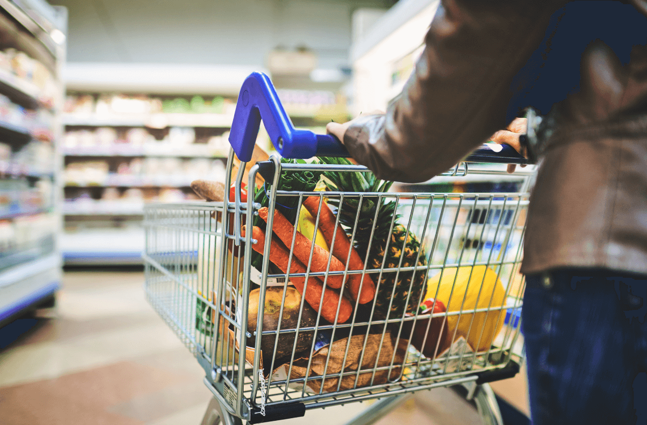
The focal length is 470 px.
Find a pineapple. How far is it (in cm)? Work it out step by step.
Position in the image: (381, 241)
Opposite edges: (342, 159), (412, 310)
Apparent span = sqrt((412 - 342)**2 + (310 - 159)**2) = 166 px
Physical span ~ 27.2 cm
Depth = focal length * physical span / apparent span = 470 * 27.2 / 166 = 77.0 cm
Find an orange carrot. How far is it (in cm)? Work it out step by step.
Position in the image: (300, 282)
Opposite edges: (242, 226), (347, 319)
Apparent span = sqrt((347 - 242)**2 + (319 - 226)**2) = 140 px
Physical span ~ 21.4 cm
Depth = focal length * physical span / apparent span = 470 * 21.4 / 140 = 71.8 cm
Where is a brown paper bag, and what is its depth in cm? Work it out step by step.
Position in the image: (351, 363)
Opposite edges: (290, 376), (406, 352)
Apparent span = sqrt((406 - 290)**2 + (376 - 352)**2) = 118 px
Physical span ~ 18.4 cm
Depth = focal length * physical span / apparent span = 470 * 18.4 / 118 = 73.3 cm
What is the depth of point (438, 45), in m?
0.445
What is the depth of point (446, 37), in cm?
43.8
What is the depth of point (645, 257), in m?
0.429
